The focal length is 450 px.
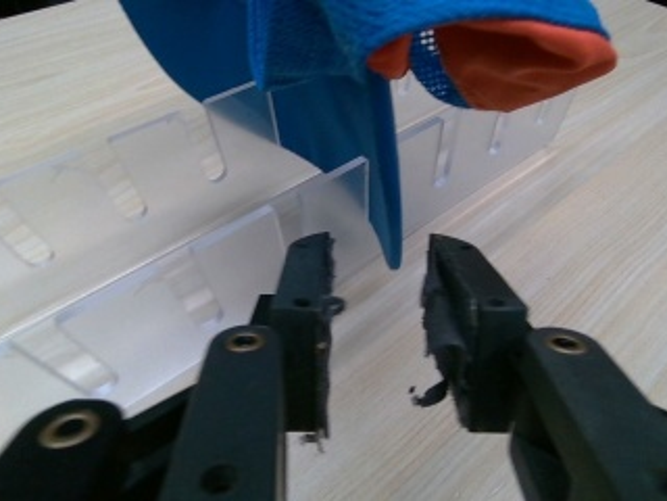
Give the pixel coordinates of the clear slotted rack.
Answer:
[140,272]

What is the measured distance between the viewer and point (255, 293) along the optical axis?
0.165 m

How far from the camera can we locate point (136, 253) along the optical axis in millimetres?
200

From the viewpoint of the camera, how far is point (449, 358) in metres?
0.084

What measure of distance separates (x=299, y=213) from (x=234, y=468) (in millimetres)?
108

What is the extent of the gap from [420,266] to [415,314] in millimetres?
26

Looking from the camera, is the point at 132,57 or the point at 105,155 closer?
the point at 105,155

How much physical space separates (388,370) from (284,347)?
109 millimetres

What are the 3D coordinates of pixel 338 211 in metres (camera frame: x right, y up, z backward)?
(0.002, 0.014, -0.166)

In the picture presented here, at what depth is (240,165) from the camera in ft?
0.681

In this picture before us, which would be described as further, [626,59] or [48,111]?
[626,59]

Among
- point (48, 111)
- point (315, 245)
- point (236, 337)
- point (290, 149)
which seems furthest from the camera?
point (48, 111)

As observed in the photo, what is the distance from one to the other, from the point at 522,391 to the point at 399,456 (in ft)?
0.322

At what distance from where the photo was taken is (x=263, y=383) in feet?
0.207

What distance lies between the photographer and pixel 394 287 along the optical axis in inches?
7.97

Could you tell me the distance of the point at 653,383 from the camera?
0.174 metres

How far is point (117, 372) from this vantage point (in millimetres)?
143

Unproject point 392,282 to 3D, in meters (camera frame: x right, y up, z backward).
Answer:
(0.027, -0.015, -0.204)
